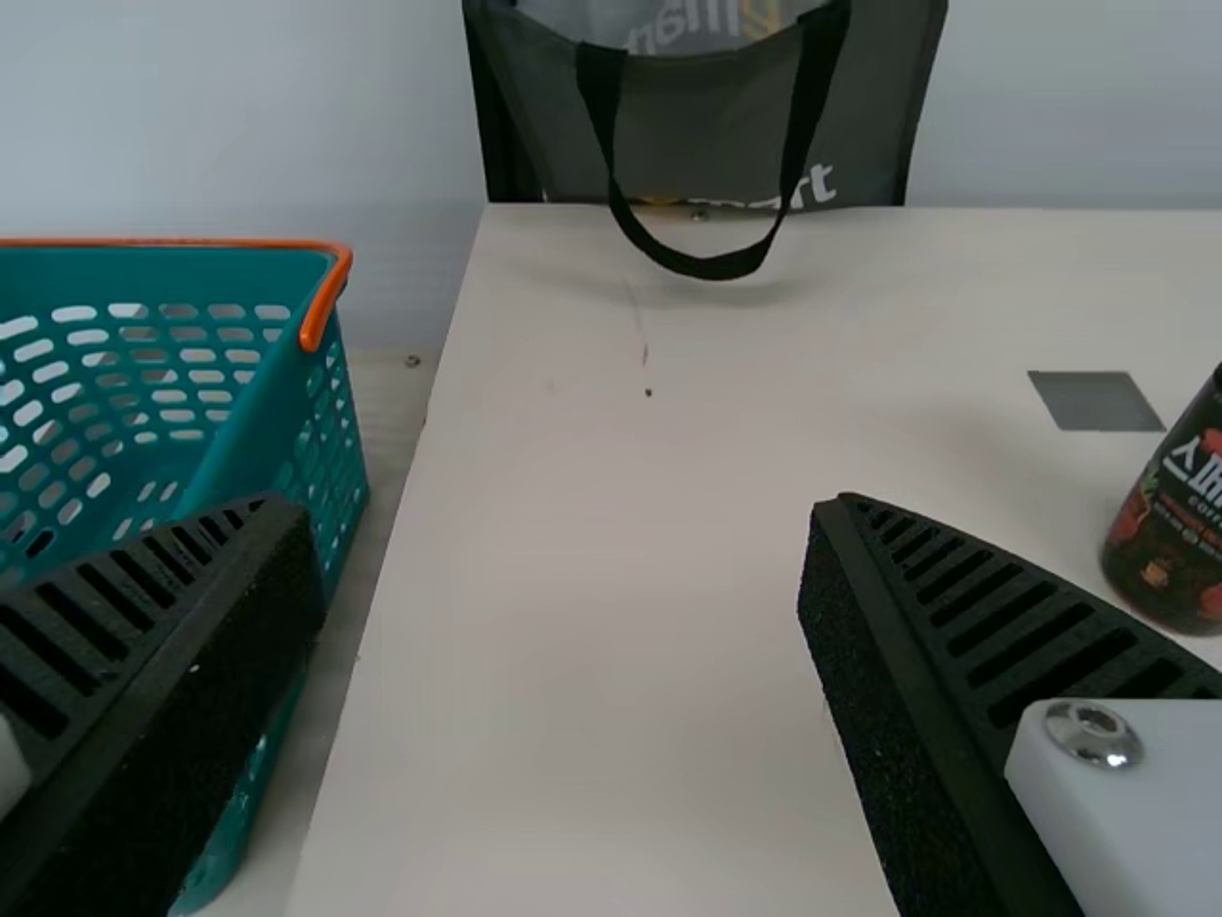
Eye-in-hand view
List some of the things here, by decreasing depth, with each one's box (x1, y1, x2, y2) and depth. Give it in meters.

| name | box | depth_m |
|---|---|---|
| teal plastic basket | [0, 241, 367, 913] | 0.547 |
| gray square | [1029, 371, 1165, 432] | 0.432 |
| black tote bag | [464, 0, 945, 281] | 0.425 |
| dark brown bottle | [1102, 367, 1222, 634] | 0.308 |

